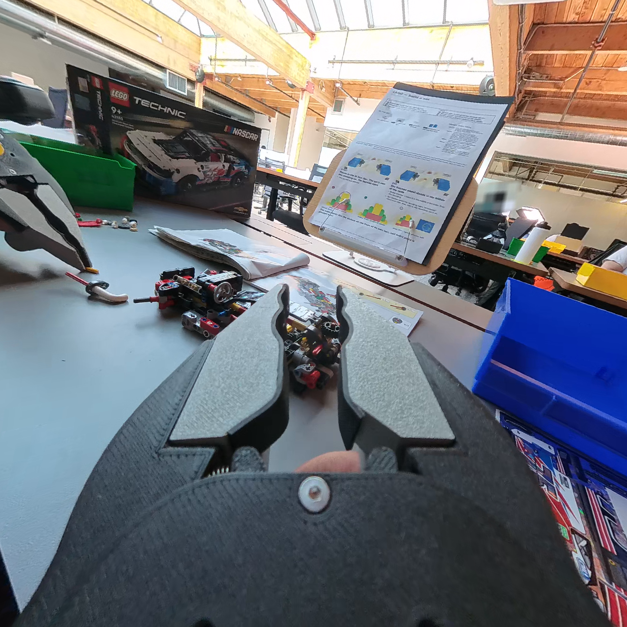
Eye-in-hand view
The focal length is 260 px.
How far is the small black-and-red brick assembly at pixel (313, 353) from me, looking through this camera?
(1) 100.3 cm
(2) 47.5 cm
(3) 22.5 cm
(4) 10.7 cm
(3) 22.5 cm
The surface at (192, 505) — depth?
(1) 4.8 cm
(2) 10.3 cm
(1) 4.8 cm
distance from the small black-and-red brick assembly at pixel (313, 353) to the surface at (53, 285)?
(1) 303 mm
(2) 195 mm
(1) 303 mm
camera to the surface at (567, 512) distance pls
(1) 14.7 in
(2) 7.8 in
(2) 7.8 in
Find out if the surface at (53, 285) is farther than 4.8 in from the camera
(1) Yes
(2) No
(1) Yes
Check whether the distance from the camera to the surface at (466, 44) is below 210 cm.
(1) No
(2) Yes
(1) No
